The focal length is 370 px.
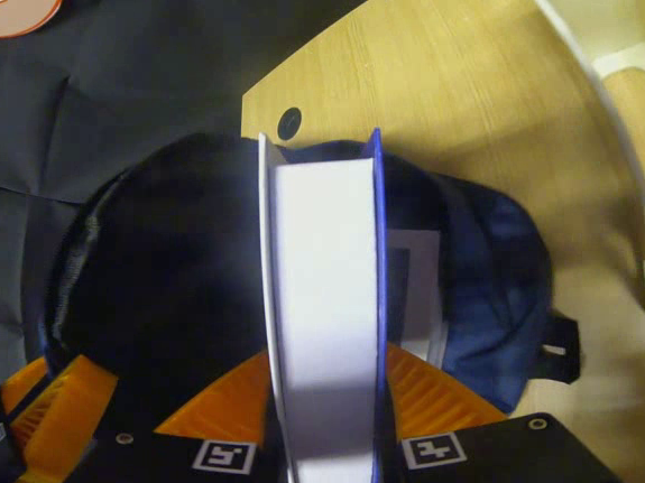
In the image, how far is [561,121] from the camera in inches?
9.75

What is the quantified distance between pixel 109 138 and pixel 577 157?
72.6 cm

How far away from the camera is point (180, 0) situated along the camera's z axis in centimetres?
32.3

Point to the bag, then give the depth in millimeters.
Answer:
(491, 277), 255 millimeters

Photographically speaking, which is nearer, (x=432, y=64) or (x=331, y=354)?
(x=331, y=354)

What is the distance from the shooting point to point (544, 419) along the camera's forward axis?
0.228 feet

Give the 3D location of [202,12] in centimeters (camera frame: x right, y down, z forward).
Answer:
(-15.6, -32.9, 36.0)

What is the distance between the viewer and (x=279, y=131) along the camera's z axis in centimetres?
54.2

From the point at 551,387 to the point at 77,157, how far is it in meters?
0.81

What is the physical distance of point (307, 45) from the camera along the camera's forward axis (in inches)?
19.58

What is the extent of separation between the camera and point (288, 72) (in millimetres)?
530

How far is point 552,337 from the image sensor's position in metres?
0.25

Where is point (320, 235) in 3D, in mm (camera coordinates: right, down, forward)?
(-1, -2, 104)

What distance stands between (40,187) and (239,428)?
2.425 ft

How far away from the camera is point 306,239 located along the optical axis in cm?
10.5

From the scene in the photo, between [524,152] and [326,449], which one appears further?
[524,152]

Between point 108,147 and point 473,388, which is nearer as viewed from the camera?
point 473,388

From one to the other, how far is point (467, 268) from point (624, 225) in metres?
0.14
